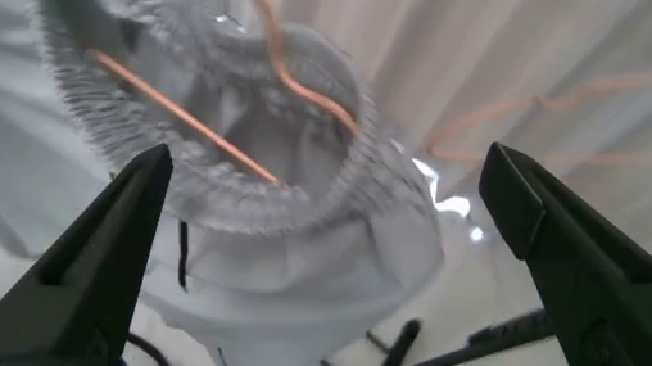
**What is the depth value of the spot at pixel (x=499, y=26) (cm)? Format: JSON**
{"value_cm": 103.5}

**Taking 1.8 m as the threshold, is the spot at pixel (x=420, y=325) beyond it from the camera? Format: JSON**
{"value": false}

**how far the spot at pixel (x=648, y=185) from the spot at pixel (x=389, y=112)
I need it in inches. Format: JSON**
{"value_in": 28.5}

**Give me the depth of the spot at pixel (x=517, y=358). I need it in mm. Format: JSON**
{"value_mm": 1263}

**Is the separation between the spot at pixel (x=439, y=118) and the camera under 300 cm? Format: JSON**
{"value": true}

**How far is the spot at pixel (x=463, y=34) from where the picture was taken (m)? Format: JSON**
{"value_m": 1.109}

